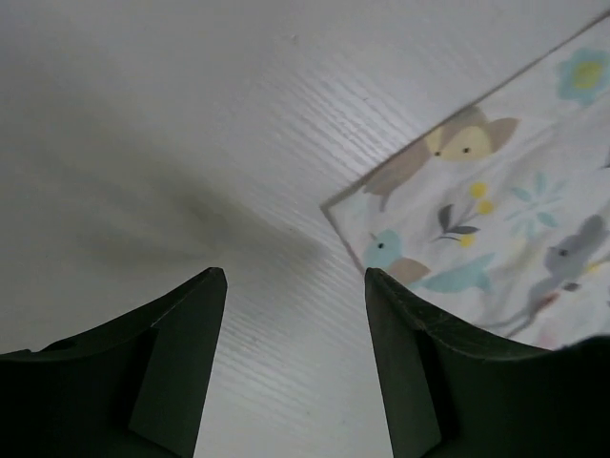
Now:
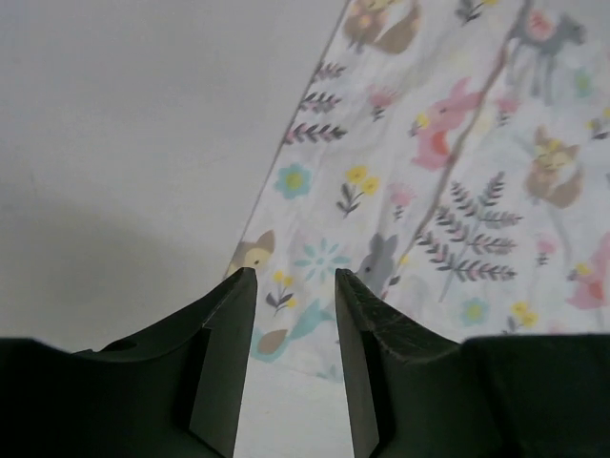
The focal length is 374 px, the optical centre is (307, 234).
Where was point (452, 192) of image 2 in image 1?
hidden
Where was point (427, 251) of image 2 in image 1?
hidden
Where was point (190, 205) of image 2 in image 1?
hidden
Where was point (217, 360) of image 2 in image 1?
on the gripper
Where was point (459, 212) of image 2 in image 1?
hidden
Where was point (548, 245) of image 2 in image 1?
hidden
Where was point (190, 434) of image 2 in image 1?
on the gripper
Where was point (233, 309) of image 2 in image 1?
on the gripper
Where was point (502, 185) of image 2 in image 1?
hidden
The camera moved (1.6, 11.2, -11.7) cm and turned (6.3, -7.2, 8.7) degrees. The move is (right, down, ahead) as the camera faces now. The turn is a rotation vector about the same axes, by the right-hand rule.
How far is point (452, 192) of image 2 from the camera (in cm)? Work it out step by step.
In image 1: hidden, so can't triangulate
Depth by eye ≈ 30.3 cm
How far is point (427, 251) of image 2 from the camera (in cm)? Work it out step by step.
In image 1: hidden, so can't triangulate
Depth by eye ≈ 30.8 cm
